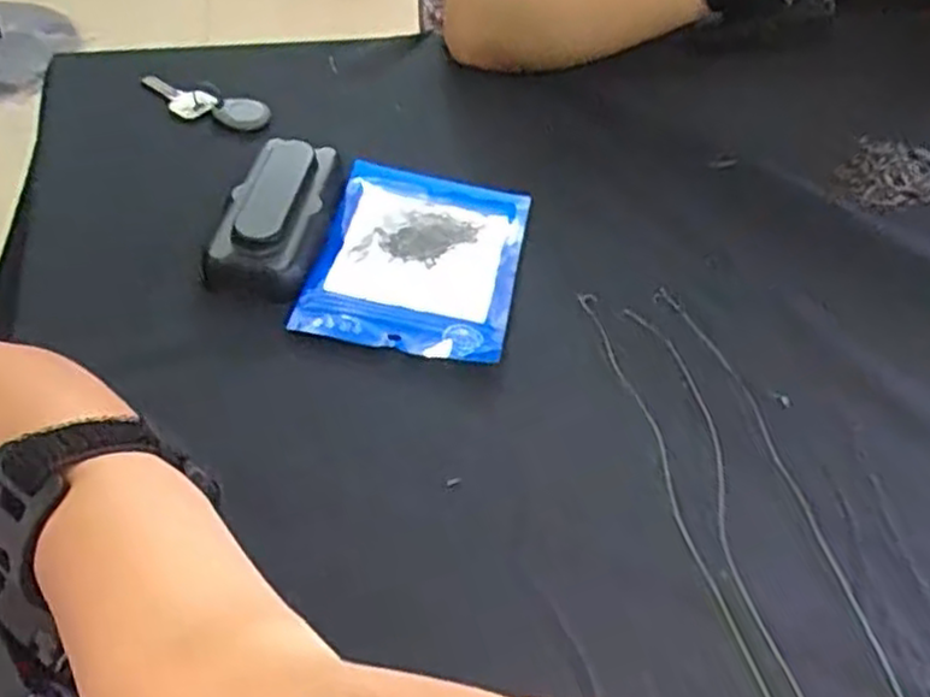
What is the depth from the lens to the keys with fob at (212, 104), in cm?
55.5
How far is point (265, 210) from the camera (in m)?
0.441
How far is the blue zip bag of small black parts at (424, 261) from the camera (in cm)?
44.6
